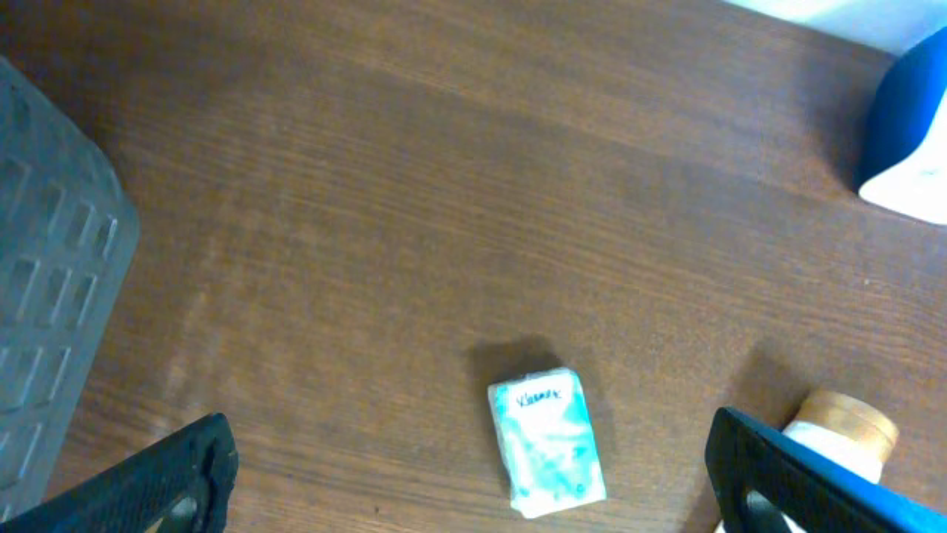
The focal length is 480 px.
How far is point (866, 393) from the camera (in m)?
0.336
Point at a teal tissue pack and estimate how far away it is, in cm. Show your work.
Location: (537, 401)
Endpoints: (501, 452), (592, 433)
Apparent span = sqrt((592 - 501)^2 + (452 - 433)^2) = 93 px
Actual span: about 5.4 cm
Depth = focal length * actual span / apparent span = 480 * 5.4 / 93 = 27.9 cm
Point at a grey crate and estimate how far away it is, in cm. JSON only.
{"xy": [70, 230], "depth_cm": 21.8}
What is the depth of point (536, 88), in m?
0.353
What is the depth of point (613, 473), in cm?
30.4
